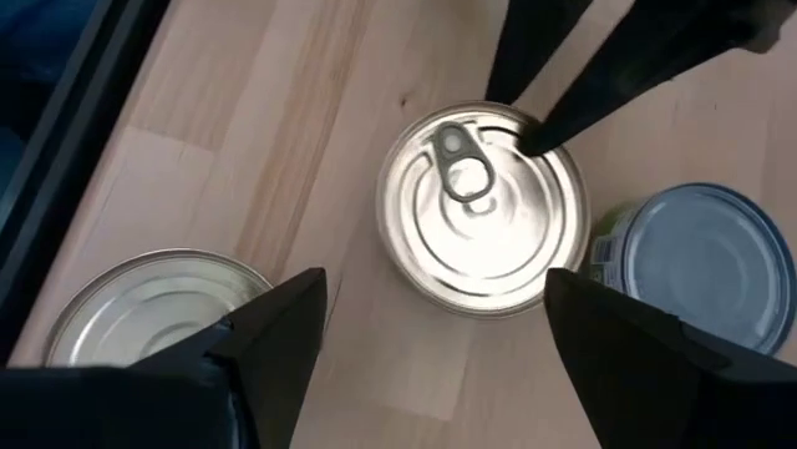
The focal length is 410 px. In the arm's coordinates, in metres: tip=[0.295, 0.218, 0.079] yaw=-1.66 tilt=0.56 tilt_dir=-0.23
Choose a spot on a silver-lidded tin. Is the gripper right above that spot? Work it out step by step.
Silver-lidded tin: at (482, 213)
Spot straight below the gripper: (401, 298)
Offset right in the image ≈ 0.029 m
Offset up in the image ≈ 0.033 m
Image right, in the arm's axes = (cos(yaw), sin(yaw)) = (cos(-1.66), sin(-1.66)) = (-0.089, -0.996)
Image up, in the arm's axes = (-sin(yaw), cos(yaw)) = (0.996, -0.089)
Move = offset right * image right + offset up * image up = 0.029 * (-0.089, -0.996) + 0.033 * (0.996, -0.089) = (0.030, -0.032) m
Target = tip + move = (0.295, 0.218) + (0.030, -0.032) = (0.325, 0.186) m
Length of the move = sqrt(0.030^2 + (-0.032)^2) = 0.044 m
Lined up (within 0.02 m)? 0.044 >= 0.02, so no
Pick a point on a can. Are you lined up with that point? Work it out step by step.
Can: at (172, 288)
Spot straight below the gripper: (401, 298)
Offset right in the image ≈ -0.086 m
Offset up in the image ≈ 0.002 m
Image right, in the arm's axes = (cos(yaw), sin(yaw)) = (cos(-1.66), sin(-1.66)) = (-0.089, -0.996)
Image up, in the arm's axes = (-sin(yaw), cos(yaw)) = (0.996, -0.089)
Move = offset right * image right + offset up * image up = -0.086 * (-0.089, -0.996) + 0.002 * (0.996, -0.089) = (0.010, 0.085) m
Target = tip + move = (0.295, 0.218) + (0.010, 0.085) = (0.305, 0.303) m
Length of the move = sqrt(0.010^2 + 0.085^2) = 0.086 m
Lined up (within 0.02 m)? 0.086 >= 0.02, so no
